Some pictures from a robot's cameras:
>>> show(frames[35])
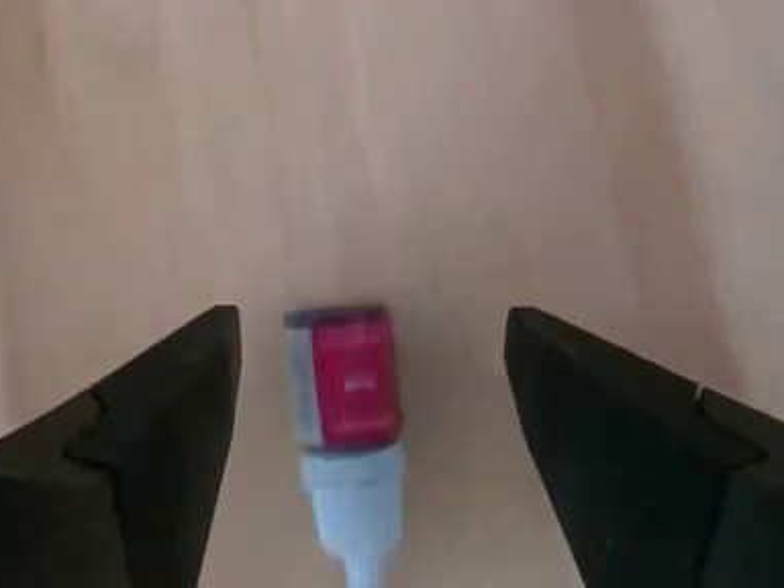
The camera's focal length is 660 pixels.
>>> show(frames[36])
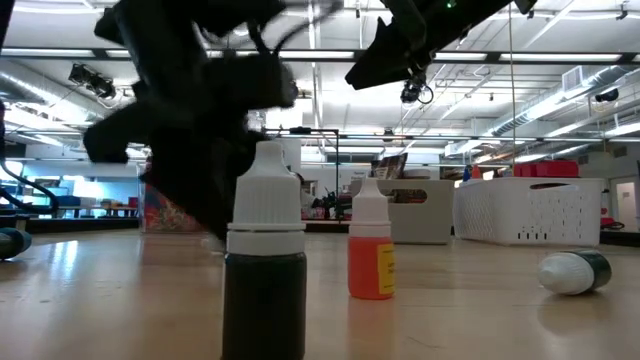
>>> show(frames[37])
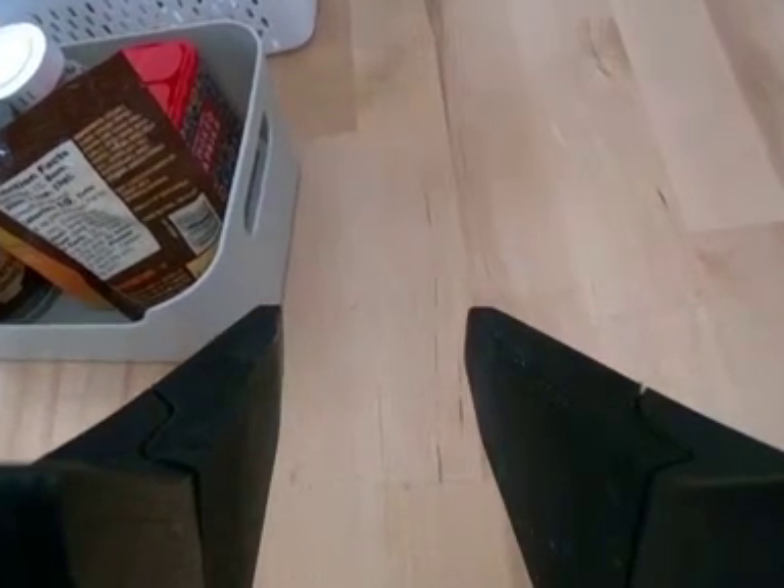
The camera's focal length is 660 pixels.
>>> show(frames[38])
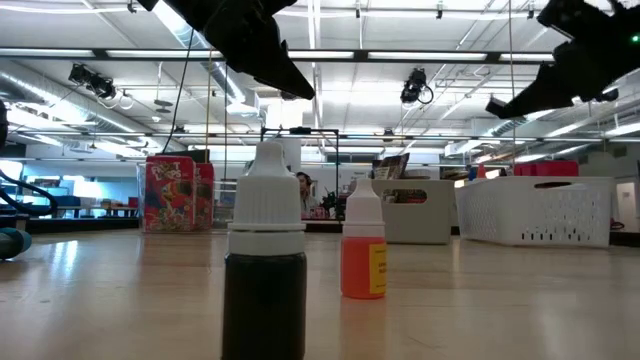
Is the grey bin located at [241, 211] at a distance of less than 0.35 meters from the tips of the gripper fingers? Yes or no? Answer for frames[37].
yes
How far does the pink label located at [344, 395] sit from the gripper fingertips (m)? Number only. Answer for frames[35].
0.012
